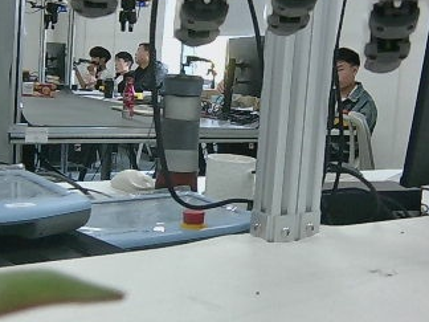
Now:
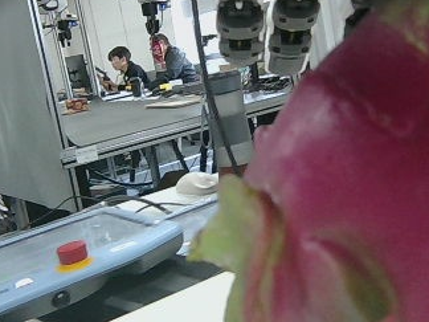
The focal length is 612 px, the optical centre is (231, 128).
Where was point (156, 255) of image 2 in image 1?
[54, 223]
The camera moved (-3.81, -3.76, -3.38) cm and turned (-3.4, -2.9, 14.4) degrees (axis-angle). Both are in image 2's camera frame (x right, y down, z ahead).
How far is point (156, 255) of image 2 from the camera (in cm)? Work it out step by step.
Match in image 1: (54, 223)
Lens distortion: small
Without the rotation = (54, 223) rotated by (3.4, 2.9, -14.4) degrees = (112, 222)
Shift in x = 112 − 156 = -44 px
Pixels from centre = 112 − 231 = -119 px
Depth = (focal length × move right − pixels from centre × move ahead) / shift = (612 × (-3.81) − (-119) × (-3.38)) / (-44) = (-2331.72 − 402.22) / (-44) = -2733.94 / (-44) = 62.1 cm
